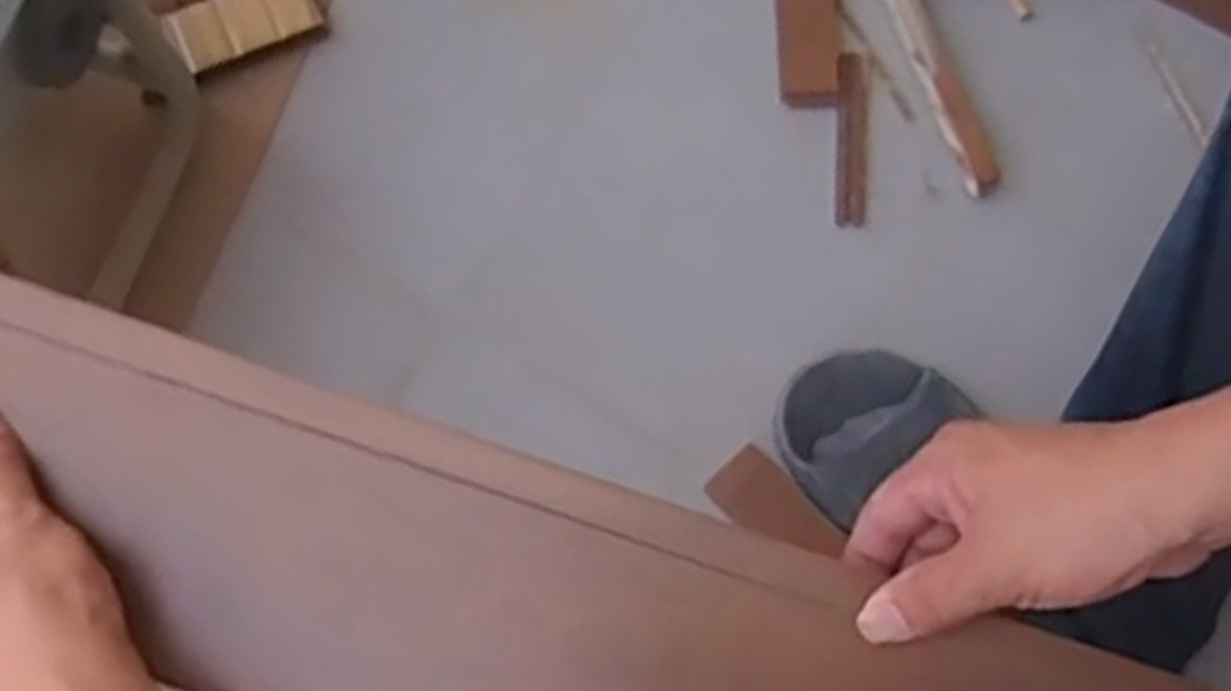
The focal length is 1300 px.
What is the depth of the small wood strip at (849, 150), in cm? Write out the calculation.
Endpoints: (851, 51), (850, 229)
Actual size ≈ 12.0 cm
Size in pixels = sqrt((851 - 850)^2 + (229 - 51)^2) = 178 px
Depth = focal length * actual size / size in pixels = 1300 * 12.0 / 178 = 87.6 cm
